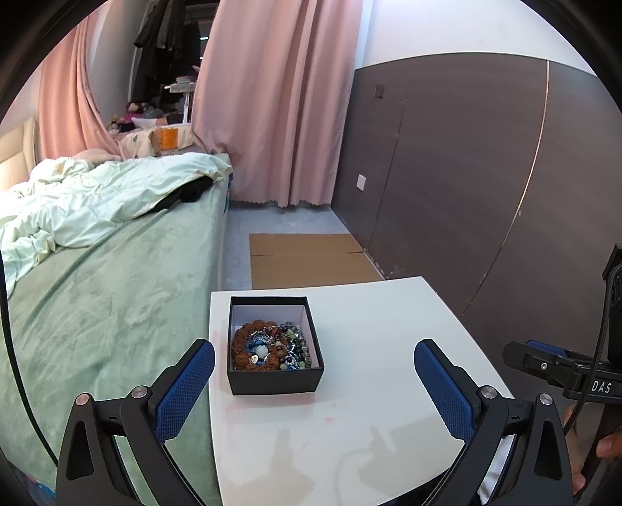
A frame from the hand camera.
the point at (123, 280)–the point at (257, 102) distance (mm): 1380
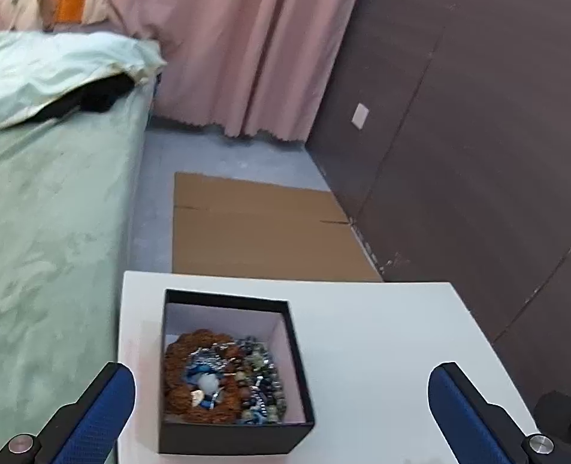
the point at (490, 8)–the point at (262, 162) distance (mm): 1137
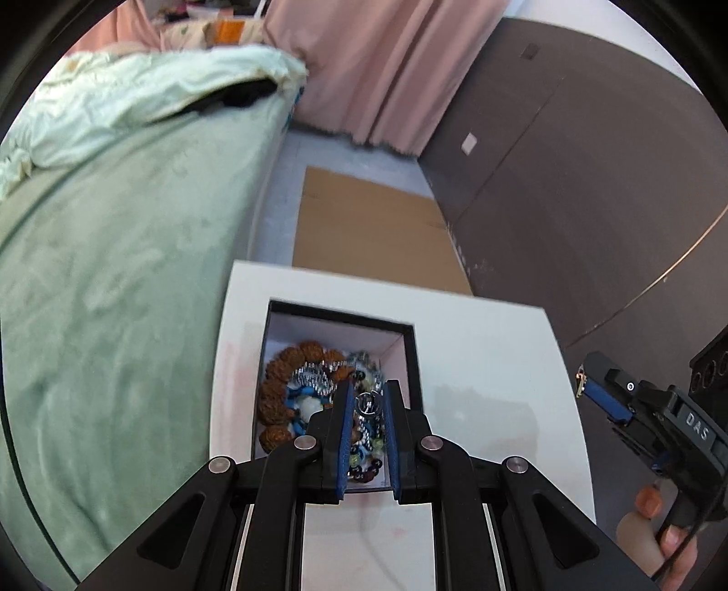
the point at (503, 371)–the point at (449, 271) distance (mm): 813
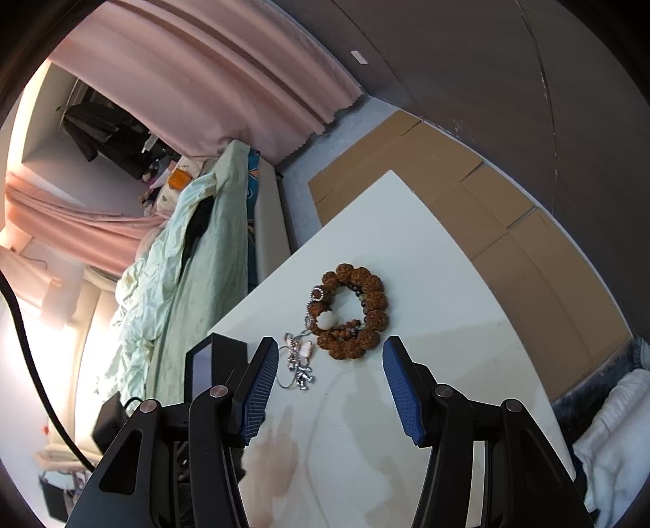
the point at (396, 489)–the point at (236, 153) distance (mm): 1407
